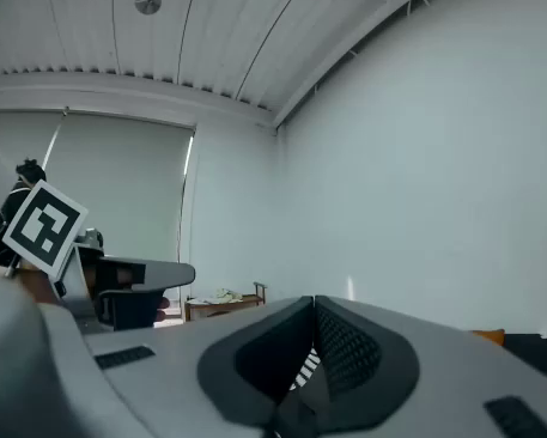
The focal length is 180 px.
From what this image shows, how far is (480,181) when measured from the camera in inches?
17.74

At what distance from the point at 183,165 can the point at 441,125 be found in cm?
225.8

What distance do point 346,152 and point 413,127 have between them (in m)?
0.54

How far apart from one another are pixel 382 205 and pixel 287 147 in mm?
1493

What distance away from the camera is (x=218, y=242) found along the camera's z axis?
72.82 inches

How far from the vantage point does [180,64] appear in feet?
4.79

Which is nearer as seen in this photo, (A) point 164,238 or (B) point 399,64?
(B) point 399,64

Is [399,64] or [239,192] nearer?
[399,64]

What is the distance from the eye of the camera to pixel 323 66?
1317mm

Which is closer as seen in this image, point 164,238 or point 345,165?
point 345,165

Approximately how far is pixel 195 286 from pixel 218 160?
4.295 ft

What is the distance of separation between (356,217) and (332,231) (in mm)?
259

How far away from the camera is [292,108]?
1.94 meters

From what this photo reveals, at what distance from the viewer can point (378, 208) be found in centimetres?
96.9

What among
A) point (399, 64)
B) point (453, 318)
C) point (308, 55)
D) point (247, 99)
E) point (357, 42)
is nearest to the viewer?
point (453, 318)

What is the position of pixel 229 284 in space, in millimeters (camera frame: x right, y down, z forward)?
(-458, 657, 1823)

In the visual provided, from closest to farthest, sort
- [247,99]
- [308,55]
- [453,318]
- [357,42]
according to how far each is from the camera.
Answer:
[453,318] → [357,42] → [308,55] → [247,99]

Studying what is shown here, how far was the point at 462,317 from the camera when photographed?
478 mm

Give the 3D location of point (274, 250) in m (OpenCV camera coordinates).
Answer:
(0.009, 0.358, 2.052)

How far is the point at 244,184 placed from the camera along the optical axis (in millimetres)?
2035

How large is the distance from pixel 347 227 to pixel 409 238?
0.47 metres

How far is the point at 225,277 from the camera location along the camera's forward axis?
1.82m

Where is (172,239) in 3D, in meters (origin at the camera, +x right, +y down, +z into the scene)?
(-1.028, 0.220, 1.804)
